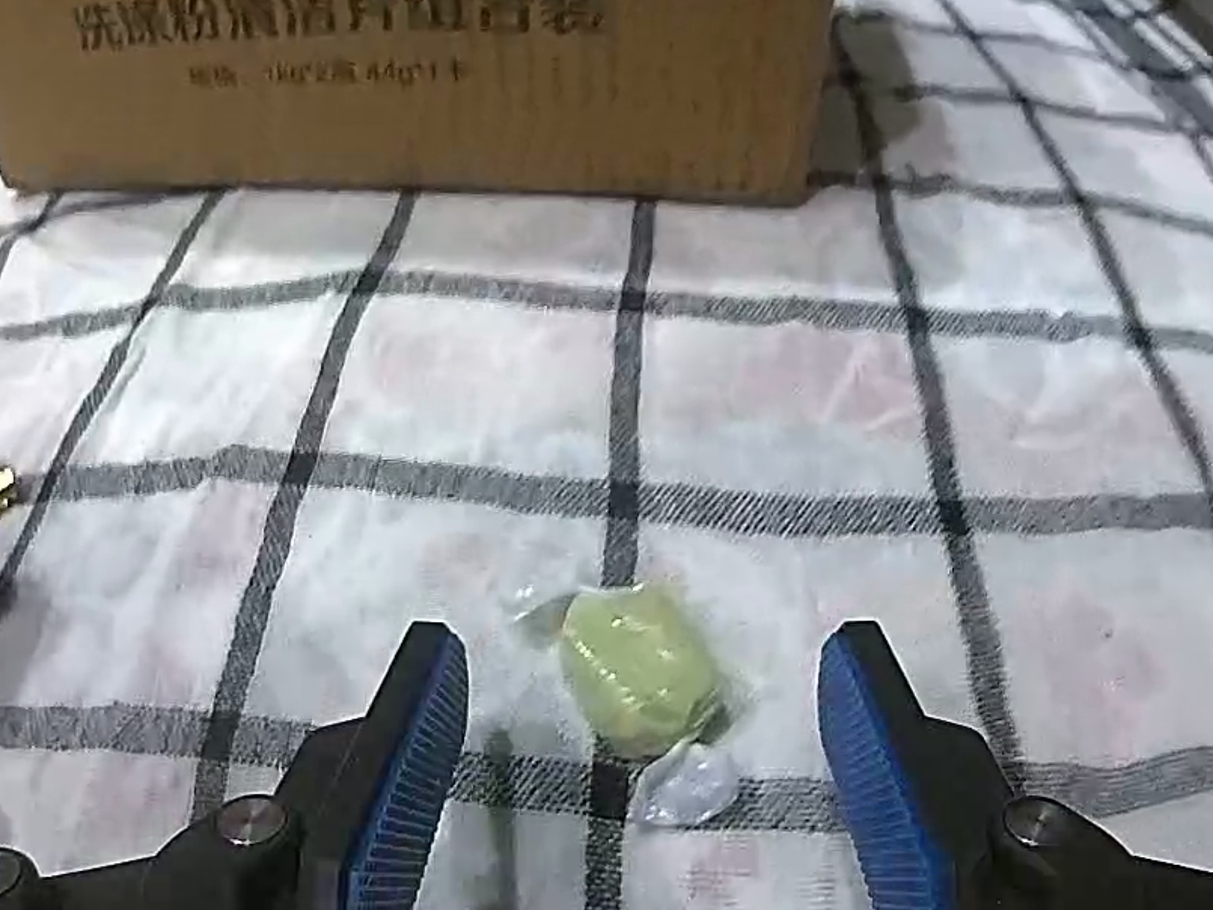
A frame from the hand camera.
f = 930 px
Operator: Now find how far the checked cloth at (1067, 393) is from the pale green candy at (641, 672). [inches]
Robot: 4
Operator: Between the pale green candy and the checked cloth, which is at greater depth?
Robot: checked cloth
